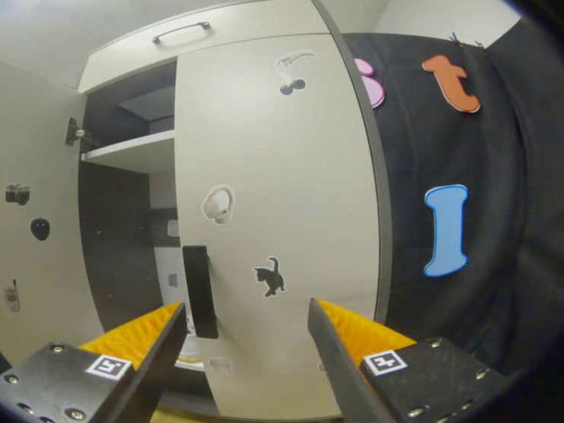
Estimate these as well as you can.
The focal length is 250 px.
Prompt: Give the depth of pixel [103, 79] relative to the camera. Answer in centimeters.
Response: 30.9cm

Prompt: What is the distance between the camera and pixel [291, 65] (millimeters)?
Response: 294mm

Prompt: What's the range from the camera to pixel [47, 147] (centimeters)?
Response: 24.5cm

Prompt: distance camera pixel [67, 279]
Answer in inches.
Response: 10.9in

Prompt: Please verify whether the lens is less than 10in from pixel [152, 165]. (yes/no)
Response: no

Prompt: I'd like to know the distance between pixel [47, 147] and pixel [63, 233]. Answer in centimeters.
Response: 17.1cm

